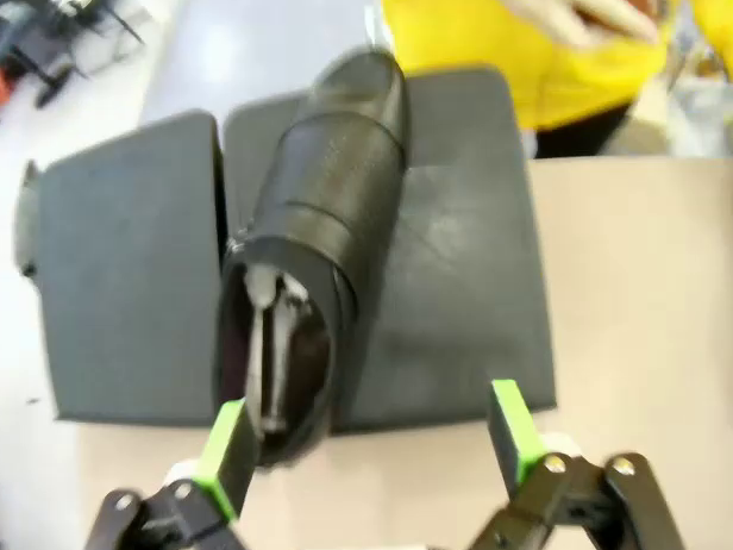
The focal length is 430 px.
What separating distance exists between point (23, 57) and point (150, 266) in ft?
9.257

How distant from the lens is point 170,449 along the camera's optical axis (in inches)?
14.38

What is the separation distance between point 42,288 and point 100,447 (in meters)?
0.180

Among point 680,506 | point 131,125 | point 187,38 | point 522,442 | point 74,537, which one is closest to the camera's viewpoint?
point 522,442

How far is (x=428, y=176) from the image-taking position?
0.926ft

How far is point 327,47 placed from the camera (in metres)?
1.677

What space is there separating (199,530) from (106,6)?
258.2cm

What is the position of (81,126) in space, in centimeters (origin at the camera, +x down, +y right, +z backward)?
(-78.6, -150.0, -184.0)

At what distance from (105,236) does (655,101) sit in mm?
1540

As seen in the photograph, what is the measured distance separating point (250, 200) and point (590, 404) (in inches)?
12.27

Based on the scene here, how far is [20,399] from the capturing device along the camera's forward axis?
1485mm

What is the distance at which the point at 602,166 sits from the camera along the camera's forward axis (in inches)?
14.51

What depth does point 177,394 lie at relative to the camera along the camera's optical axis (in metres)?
0.307

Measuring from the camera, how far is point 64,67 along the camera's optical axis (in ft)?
6.705

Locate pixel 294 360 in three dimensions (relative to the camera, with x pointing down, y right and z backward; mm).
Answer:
(51, -43, -254)

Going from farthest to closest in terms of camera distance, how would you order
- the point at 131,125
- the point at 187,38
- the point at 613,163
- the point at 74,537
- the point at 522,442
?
the point at 187,38 > the point at 131,125 > the point at 74,537 > the point at 613,163 > the point at 522,442

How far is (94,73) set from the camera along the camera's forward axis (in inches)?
76.21

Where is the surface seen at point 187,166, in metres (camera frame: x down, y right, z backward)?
(-0.085, -0.139, -0.309)

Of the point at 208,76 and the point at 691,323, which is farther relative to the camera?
the point at 208,76

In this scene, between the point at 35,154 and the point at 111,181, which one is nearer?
the point at 111,181

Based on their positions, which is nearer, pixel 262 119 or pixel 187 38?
pixel 262 119

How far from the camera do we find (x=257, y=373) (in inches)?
10.01

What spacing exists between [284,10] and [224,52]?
364 millimetres
